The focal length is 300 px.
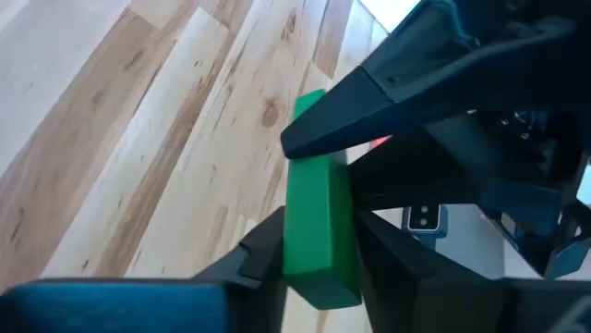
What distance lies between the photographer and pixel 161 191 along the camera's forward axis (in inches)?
9.22

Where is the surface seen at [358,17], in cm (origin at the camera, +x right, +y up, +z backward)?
(9.5, 23.6, -46.3)

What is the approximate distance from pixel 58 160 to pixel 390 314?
0.224m

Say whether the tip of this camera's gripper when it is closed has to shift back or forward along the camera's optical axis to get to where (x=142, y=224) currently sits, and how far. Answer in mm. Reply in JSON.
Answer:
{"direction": "forward", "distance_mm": 112}

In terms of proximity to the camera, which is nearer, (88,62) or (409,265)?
(409,265)

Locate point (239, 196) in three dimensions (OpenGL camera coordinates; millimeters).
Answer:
(-54, -25, -277)

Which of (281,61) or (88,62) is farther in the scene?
(281,61)

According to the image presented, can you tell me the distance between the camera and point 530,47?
0.221 feet

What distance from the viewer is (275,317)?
2.90 inches

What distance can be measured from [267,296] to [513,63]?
7.8 cm

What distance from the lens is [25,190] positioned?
0.184m

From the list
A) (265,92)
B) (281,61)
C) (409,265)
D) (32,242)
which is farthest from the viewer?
(281,61)

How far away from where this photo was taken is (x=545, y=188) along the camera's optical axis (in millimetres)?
95

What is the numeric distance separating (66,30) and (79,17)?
0.053 feet

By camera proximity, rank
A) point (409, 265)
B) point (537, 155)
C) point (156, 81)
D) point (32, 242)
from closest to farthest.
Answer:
point (409, 265), point (537, 155), point (32, 242), point (156, 81)

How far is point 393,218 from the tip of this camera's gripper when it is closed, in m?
0.341

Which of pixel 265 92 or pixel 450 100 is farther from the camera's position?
pixel 265 92

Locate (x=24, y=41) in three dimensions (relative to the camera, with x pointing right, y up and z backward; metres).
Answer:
(-0.181, 0.085, -0.196)

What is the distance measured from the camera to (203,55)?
0.279 m

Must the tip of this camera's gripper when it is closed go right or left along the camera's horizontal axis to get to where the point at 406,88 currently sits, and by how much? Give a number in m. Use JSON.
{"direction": "right", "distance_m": 0.021}

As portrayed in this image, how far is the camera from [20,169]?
0.184 meters

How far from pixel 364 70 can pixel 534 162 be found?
0.068 m

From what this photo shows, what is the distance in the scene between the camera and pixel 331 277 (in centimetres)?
7.5

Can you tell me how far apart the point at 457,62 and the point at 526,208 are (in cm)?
6.1

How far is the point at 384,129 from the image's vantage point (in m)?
0.090

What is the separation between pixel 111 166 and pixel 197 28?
0.151m

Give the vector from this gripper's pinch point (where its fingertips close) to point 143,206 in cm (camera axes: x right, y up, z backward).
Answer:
(-12.6, -0.9, -11.4)
